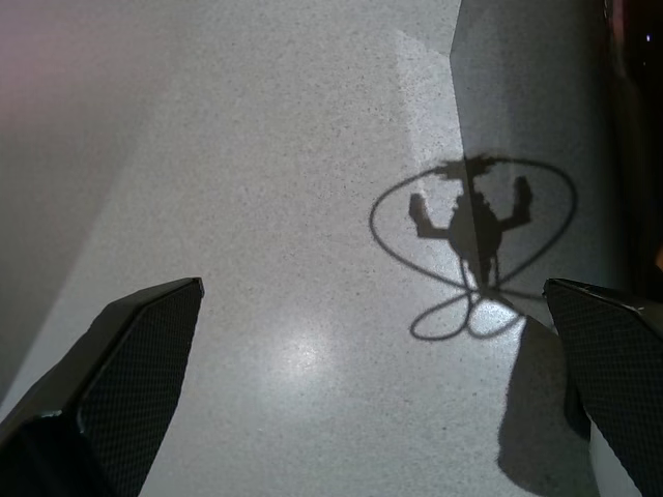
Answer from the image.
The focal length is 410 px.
What distance is the floor at (x=259, y=155) from the camera at? A rough figure will do. Say it as you would aloud.
Five hundred eighty-two millimetres.

Report the depth value at point (x=283, y=318). A rough figure will do. Say it as you would aloud.
Five hundred ninety-three millimetres.

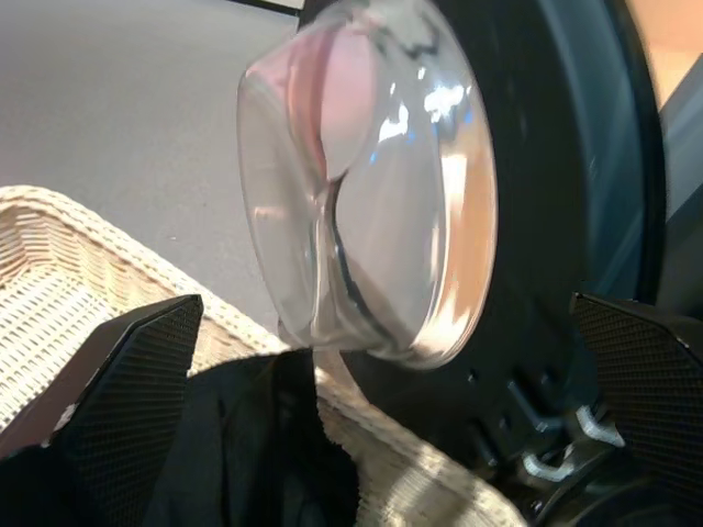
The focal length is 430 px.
What distance is point (x=356, y=334) from the camera at? A rough figure will do. Say it as you would aloud.
Two hundred sixty-five millimetres.

Report the depth value at point (x=325, y=251). A rough figure will do. Say it as you would aloud.
Two hundred sixty-three millimetres.

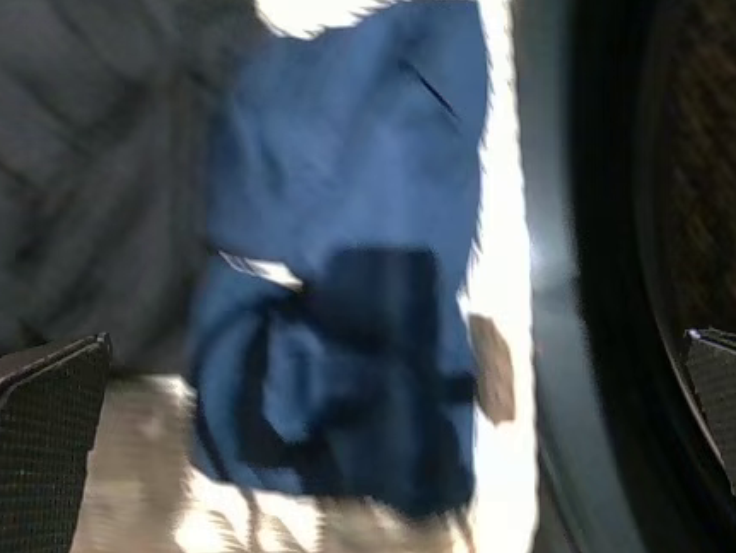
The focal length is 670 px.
What distance is point (x=378, y=103) from the camera at? A rough figure will do. Say it as you would aloud.
Two hundred ninety-one millimetres.

Report the depth value at point (x=200, y=465). A rough figure will do. Say it as you would aloud.
Three hundred three millimetres.

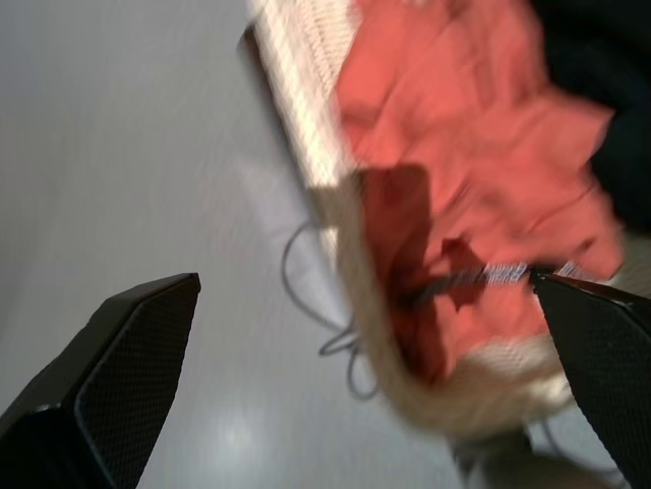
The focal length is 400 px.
What distance is point (x=294, y=227) from the camera at? A rough figure will do. Say it as you would aloud.
Six hundred twenty-eight millimetres.

Report the depth value at the coral-red garment at (x=478, y=194). A rough figure will do. Say it as you would aloud.
Two hundred thirty-three millimetres.

